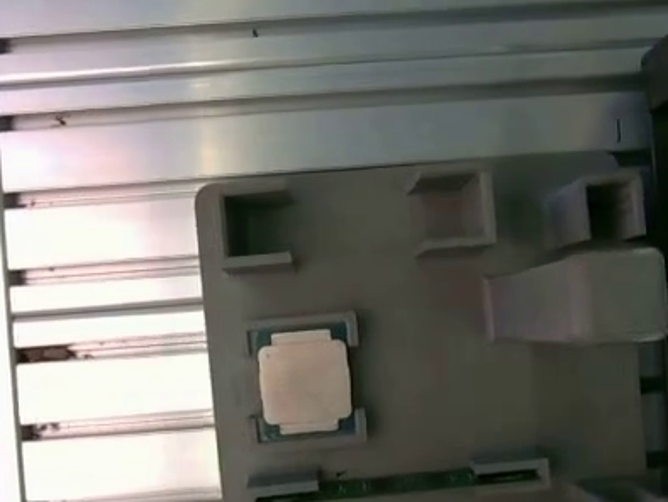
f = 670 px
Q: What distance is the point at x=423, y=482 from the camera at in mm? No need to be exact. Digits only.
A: 326
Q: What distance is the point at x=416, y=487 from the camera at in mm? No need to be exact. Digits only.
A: 325
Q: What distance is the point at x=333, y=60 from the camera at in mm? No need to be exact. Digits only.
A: 358
